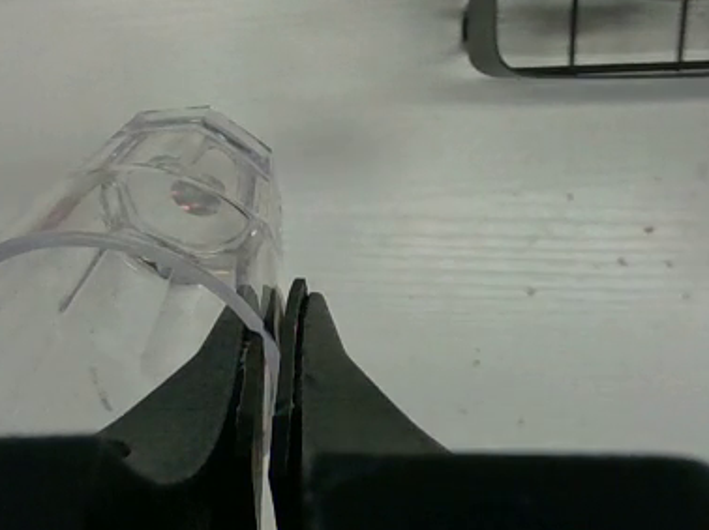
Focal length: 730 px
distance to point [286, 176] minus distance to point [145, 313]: 11 cm
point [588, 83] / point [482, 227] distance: 7 cm
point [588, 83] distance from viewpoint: 27 cm
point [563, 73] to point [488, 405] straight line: 13 cm
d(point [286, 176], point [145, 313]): 12 cm
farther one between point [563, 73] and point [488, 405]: point [488, 405]
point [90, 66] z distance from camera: 27 cm
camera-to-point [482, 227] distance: 29 cm
